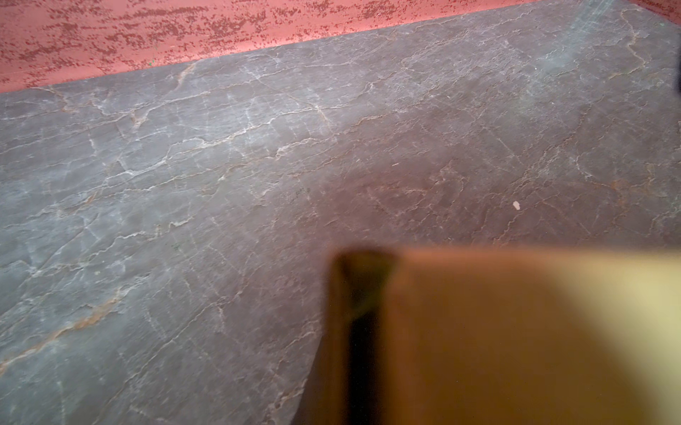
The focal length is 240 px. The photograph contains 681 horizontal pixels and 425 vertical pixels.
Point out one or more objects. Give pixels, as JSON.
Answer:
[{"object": "blurred cardboard", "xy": [497, 331]}]

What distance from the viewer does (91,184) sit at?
0.187m

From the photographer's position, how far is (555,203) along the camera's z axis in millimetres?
191

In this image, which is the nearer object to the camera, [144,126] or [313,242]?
[313,242]

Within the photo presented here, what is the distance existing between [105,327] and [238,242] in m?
0.082

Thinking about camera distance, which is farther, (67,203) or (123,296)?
(67,203)

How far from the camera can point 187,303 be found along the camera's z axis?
0.478ft

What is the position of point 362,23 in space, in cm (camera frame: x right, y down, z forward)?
(3.5, -25.1, 34.3)

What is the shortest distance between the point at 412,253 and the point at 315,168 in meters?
0.099

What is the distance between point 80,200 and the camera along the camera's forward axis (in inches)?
7.06

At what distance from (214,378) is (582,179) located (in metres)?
0.304

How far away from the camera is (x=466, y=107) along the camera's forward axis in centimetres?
24.7

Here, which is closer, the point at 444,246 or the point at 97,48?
the point at 444,246

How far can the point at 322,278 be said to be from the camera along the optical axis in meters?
0.155

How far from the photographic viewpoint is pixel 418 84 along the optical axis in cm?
26.5

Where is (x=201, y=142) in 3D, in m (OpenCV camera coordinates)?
(-0.121, -0.057, 0.212)

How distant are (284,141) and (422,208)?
130 millimetres

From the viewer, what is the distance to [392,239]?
0.560 ft
